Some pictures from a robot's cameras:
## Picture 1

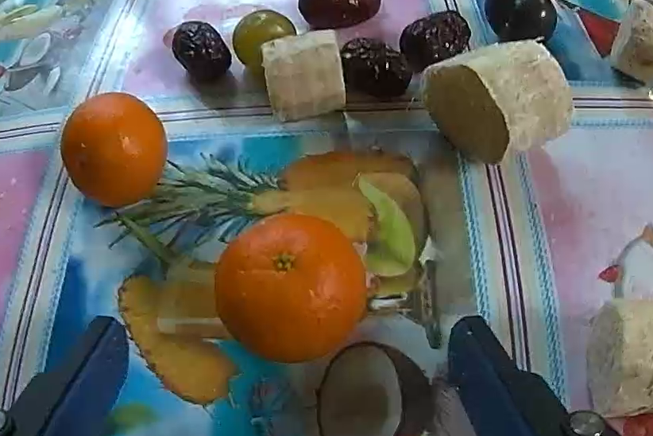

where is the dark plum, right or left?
right
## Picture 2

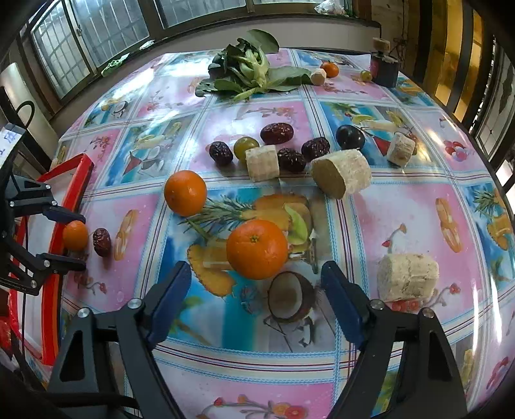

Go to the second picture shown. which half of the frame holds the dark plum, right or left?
right
